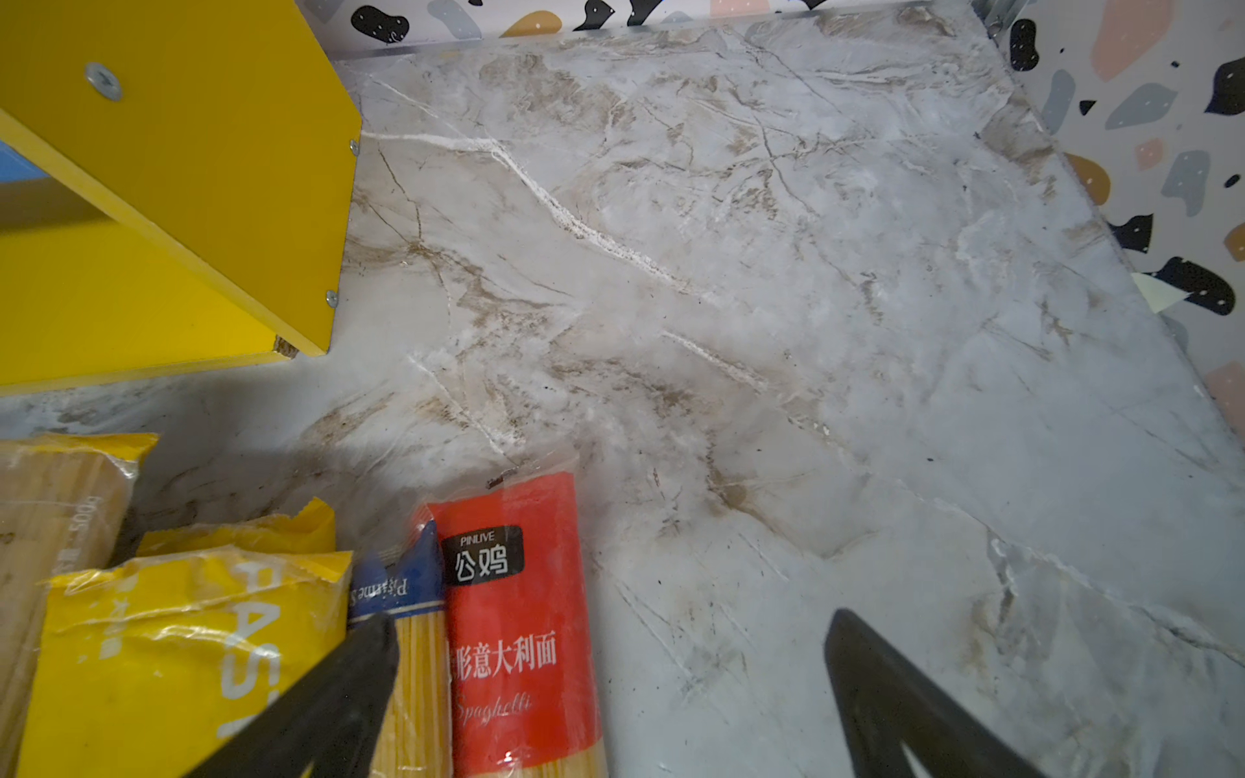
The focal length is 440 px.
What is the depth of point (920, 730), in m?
0.067
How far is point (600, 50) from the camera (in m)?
0.374
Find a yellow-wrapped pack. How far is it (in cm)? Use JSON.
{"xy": [179, 638], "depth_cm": 14.6}
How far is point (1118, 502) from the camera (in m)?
0.225
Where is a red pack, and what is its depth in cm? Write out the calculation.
Location: (516, 603)
Edges: (449, 639), (588, 623)
Size in the image = sqrt((588 - 449)^2 + (639 - 623)^2) = 140 px
Actual size ≈ 5.9 cm
Depth = focal length * actual size / size in the image = 440 * 5.9 / 140 = 18.5 cm
